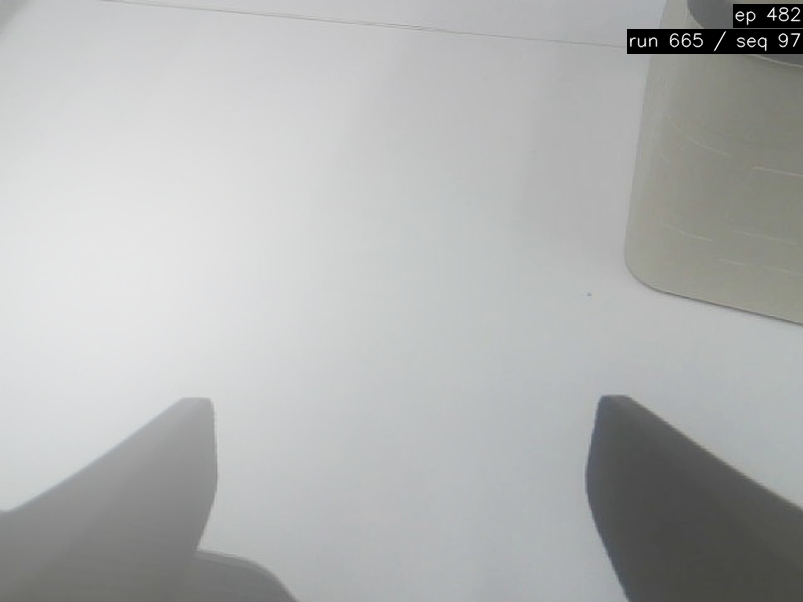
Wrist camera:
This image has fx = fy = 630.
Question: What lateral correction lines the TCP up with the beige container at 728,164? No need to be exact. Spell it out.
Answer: nineteen centimetres right

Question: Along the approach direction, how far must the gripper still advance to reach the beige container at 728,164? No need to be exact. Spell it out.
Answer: twenty-six centimetres

